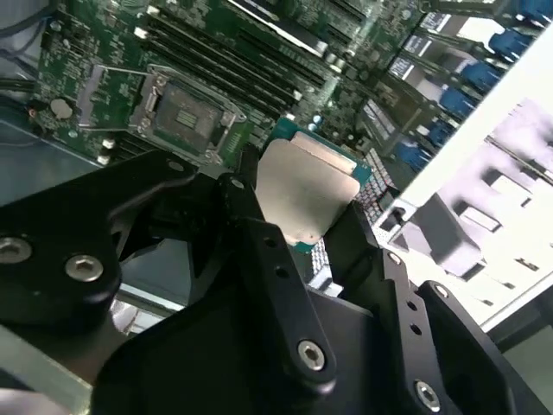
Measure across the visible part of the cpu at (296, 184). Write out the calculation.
True size ≈ 4.2 cm
Opposite edges: (259, 161), (340, 213)
Size in pixels = √((340 - 259)² + (213 - 161)²) = 96 px
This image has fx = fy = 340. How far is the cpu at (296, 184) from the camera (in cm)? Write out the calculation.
Depth = focal length · true size / size in pixels = 340 · 4.2 / 96 = 14.9 cm
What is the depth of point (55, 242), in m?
0.062
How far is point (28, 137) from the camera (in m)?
0.346
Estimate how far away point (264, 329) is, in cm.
6.4
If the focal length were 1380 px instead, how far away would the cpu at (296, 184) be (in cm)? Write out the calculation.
Depth = focal length · true size / size in pixels = 1380 · 4.2 / 96 = 60.4 cm
